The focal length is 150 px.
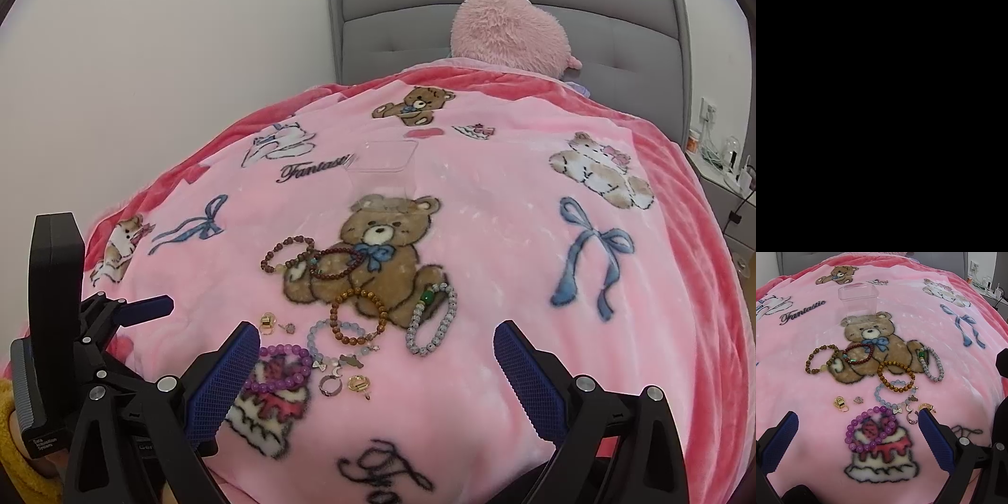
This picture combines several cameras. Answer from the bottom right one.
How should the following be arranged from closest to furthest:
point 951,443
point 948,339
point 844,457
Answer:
point 951,443 → point 844,457 → point 948,339

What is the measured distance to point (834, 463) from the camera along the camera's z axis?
0.16 metres

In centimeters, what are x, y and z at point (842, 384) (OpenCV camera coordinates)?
(-6.6, 1.1, 23.9)

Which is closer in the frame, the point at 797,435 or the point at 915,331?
the point at 797,435

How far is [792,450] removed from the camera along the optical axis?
163mm

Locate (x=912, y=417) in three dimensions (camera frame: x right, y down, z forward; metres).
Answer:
(0.046, 0.058, 0.209)

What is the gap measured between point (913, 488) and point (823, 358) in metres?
0.27

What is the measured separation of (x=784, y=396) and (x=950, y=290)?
29.33 inches

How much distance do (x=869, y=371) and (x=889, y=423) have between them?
99mm

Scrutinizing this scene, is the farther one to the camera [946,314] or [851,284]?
[851,284]

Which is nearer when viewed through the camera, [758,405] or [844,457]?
[844,457]

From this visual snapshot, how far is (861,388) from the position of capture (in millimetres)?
237

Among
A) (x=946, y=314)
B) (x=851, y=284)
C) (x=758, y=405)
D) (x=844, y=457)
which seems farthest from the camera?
(x=851, y=284)

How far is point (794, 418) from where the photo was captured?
0.10 m

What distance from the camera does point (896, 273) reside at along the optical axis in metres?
0.59

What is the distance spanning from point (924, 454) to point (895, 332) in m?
0.26

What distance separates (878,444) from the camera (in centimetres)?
18.5

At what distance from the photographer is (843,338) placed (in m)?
0.31

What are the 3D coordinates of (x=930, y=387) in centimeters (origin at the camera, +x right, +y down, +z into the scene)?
(8.3, 1.6, 24.3)

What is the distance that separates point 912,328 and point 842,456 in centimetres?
30.2

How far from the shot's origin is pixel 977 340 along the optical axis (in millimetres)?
326

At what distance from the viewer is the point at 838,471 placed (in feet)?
0.52

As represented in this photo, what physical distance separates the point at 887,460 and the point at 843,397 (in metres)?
0.12
